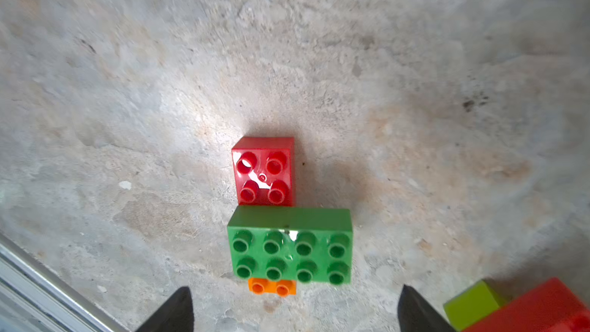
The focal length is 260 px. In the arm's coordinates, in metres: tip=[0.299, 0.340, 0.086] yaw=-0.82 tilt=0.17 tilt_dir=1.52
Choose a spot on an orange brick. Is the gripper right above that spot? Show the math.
Orange brick: pixel (272, 287)
Where the gripper would land: (302, 237)
Gap right in the picture ≈ -0.017 m
Gap up in the picture ≈ -0.039 m
Picture right, in the arm's axes = (cos(yaw), sin(yaw)) = (cos(-0.82), sin(-0.82)) = (0.682, -0.731)
Picture up, in the arm's axes = (-sin(yaw), cos(yaw)) = (0.731, 0.682)
Move = gap right × picture right + gap up × picture up = -0.017 × (0.682, -0.731) + (-0.039) × (0.731, 0.682) = (-0.040, -0.014) m
Target = tip + move = (0.299, 0.340) + (-0.040, -0.014) = (0.259, 0.326) m
Length of the move = √((-0.040)² + (-0.014)²) = 0.042 m
Lined up (within 0.02 m)? 0.042 ≥ 0.02, so no
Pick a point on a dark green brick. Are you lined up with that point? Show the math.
Dark green brick: pixel (288, 247)
Where the gripper would land: (302, 237)
Gap right in the picture ≈ -0.007 m
Gap up in the picture ≈ -0.006 m
Picture right, in the arm's axes = (cos(yaw), sin(yaw)) = (cos(-0.82), sin(-0.82)) = (0.682, -0.731)
Picture up, in the arm's axes = (-sin(yaw), cos(yaw)) = (0.731, 0.682)
Move = gap right × picture right + gap up × picture up = -0.007 × (0.682, -0.731) + (-0.006) × (0.731, 0.682) = (-0.009, 0.001) m
Target = tip + move = (0.299, 0.340) + (-0.009, 0.001) = (0.290, 0.341) m
Length of the move = √((-0.009)² + 0.001²) = 0.009 m
Lined up (within 0.02 m)? 0.009 < 0.02, so yes
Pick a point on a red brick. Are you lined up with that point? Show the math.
Red brick: pixel (263, 170)
Where the gripper would land: (302, 237)
Gap right in the picture ≈ -0.023 m
Gap up in the picture ≈ 0.025 m
Picture right, in the arm's axes = (cos(yaw), sin(yaw)) = (cos(-0.82), sin(-0.82)) = (0.682, -0.731)
Picture up, in the arm's axes = (-sin(yaw), cos(yaw)) = (0.731, 0.682)
Move = gap right × picture right + gap up × picture up = -0.023 × (0.682, -0.731) + 0.025 × (0.731, 0.682) = (0.003, 0.034) m
Target = tip + move = (0.299, 0.340) + (0.003, 0.034) = (0.302, 0.374) m
Length of the move = √(0.003² + 0.034²) = 0.034 m
Lined up (within 0.02 m)? 0.034 ≥ 0.02, so no
